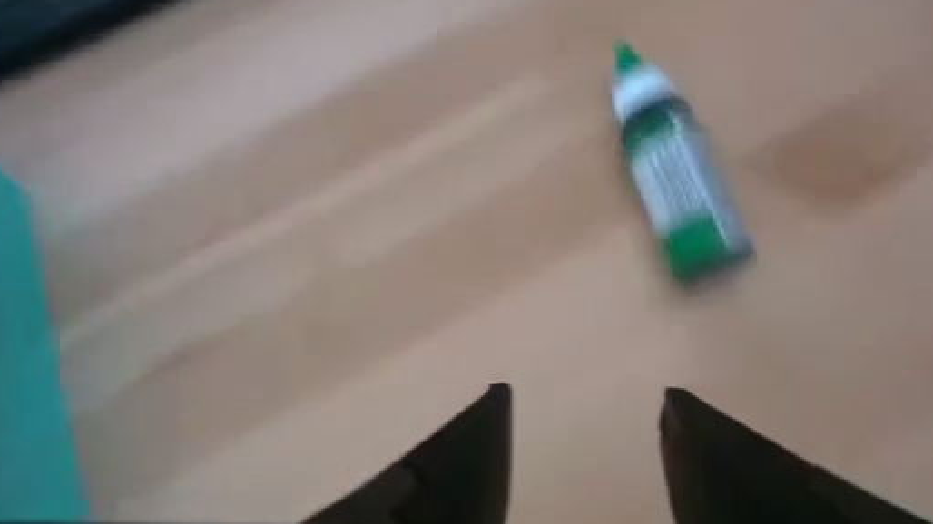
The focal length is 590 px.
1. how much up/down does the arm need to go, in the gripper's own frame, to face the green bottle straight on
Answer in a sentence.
To bring the jaws onto the green bottle vertically in the wrist view, the gripper should travel 26 mm up.
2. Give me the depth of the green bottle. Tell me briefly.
The green bottle sits 260 mm from the camera.
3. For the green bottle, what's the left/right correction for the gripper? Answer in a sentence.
For the fingers to line up with the green bottle, the hand should shift 55 mm right.
